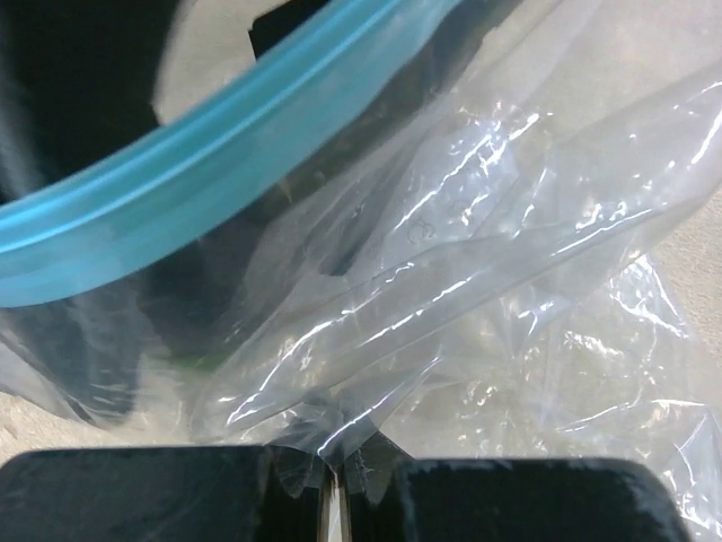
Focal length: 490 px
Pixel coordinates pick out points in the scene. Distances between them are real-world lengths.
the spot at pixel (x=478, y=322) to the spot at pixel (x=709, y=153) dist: 4 in
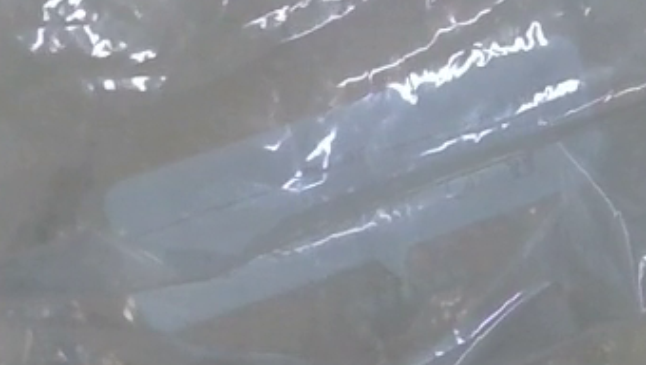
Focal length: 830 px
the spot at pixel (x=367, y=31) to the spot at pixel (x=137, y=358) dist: 4 in
